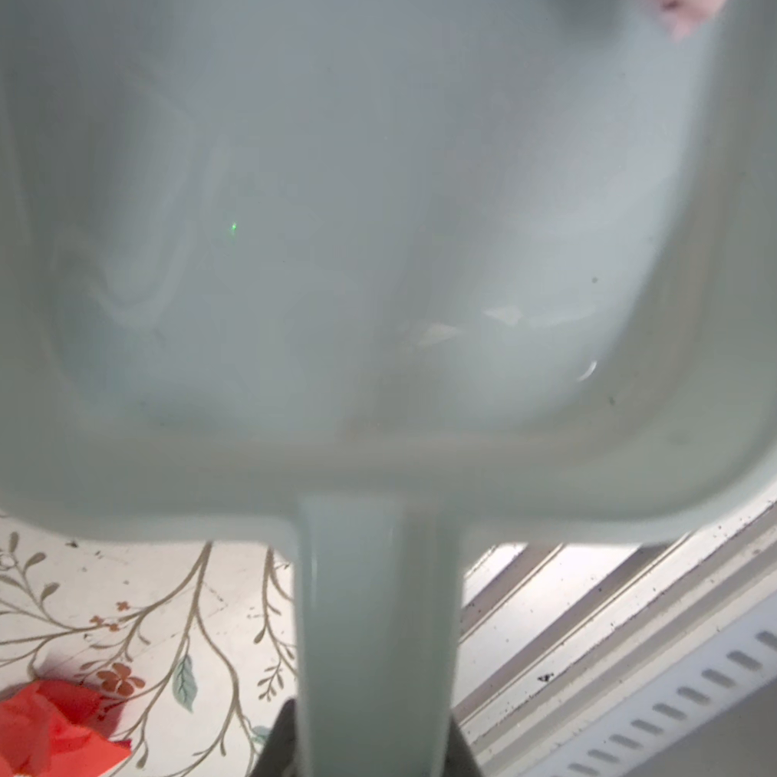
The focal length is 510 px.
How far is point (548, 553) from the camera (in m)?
0.156
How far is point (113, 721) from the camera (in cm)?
19.0
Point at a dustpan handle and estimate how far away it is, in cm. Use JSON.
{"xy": [389, 759], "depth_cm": 7.0}
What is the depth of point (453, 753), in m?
0.081
